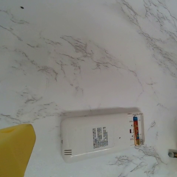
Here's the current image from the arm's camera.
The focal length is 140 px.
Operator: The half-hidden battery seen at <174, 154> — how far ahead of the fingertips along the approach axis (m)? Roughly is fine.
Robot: 0.10 m
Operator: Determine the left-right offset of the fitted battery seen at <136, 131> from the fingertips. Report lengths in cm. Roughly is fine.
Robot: right 4 cm
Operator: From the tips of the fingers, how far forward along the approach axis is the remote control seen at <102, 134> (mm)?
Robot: 67 mm
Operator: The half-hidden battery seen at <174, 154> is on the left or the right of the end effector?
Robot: right
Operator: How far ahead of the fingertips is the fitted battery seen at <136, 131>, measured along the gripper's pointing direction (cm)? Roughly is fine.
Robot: 9 cm
